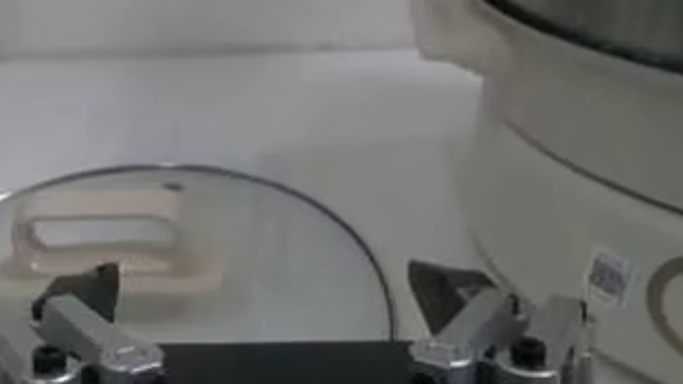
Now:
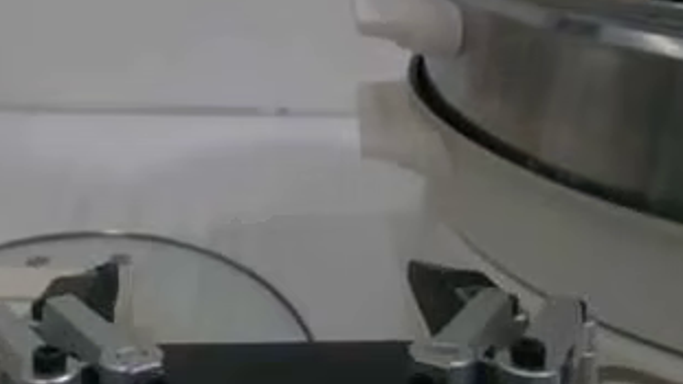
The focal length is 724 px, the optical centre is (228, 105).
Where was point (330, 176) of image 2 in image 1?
[377, 104]
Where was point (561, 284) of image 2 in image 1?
[636, 173]
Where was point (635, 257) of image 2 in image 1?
out of view
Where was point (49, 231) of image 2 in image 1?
[98, 166]
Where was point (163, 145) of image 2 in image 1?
[206, 82]
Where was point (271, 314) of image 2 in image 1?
[327, 233]
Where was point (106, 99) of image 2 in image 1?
[145, 41]
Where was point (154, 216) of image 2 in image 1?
[202, 147]
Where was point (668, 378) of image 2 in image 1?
out of view
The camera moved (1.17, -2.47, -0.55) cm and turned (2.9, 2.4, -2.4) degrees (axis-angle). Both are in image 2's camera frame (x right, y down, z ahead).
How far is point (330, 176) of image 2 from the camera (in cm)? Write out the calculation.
Same point in image 1: (377, 104)
Lens distortion: small
With the camera's turn undone = (377, 104) rotated by (-2.9, -2.4, 2.4) degrees = (345, 146)
Parallax in y = 146 - 176 = -30 px
Pixels from centre = 146 - 105 = 41 px
Depth = (focal length * move down - pixels from centre * move ahead) / parallax = (724 * (-2.47) - 41 * (-0.55)) / (-30) = (-1788.28 - (-22.55)) / (-30) = -1765.73 / (-30) = 58.9 cm
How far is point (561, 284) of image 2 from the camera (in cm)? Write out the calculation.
Same point in image 1: (636, 173)
Lens distortion: small
With the camera's turn undone = (636, 173) rotated by (-2.9, -2.4, 2.4) degrees = (596, 224)
Parallax in y = 224 - 284 = -60 px
Pixels from centre = 224 - 105 = 119 px
Depth = (focal length * move down - pixels from centre * move ahead) / parallax = (724 * (-2.47) - 119 * (-0.55)) / (-60) = (-1788.28 - (-65.45)) / (-60) = -1722.83 / (-60) = 28.7 cm
